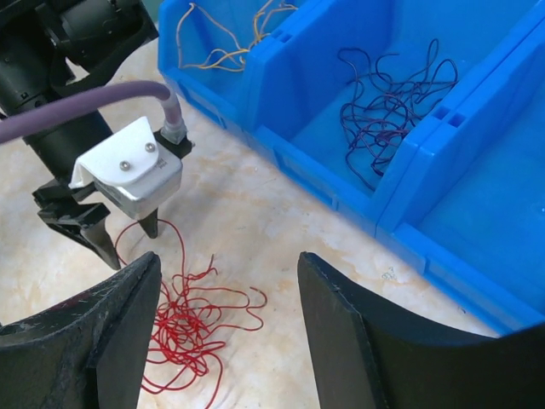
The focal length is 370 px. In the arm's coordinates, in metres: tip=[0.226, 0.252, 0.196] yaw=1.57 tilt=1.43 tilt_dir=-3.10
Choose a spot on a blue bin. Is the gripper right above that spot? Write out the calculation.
Blue bin: at (491, 216)
Where the gripper would land: (291, 346)
Offset right in the image ≈ 0.175 m
Offset up in the image ≈ 0.092 m
Image right, in the arm's axes = (cos(yaw), sin(yaw)) = (cos(1.57), sin(1.57)) = (0.001, 1.000)
Image up, in the arm's axes = (-sin(yaw), cos(yaw)) = (-1.000, 0.001)
Move = offset right · image right + offset up · image up = 0.175 · (0.001, 1.000) + 0.092 · (-1.000, 0.001) = (-0.092, 0.175) m
New position = tip + move = (0.226, 0.252) + (-0.092, 0.175) = (0.134, 0.427) m
Length of the move = √((-0.092)² + 0.175²) = 0.198 m
Lined up (within 0.02 m)? 0.198 ≥ 0.02, so no
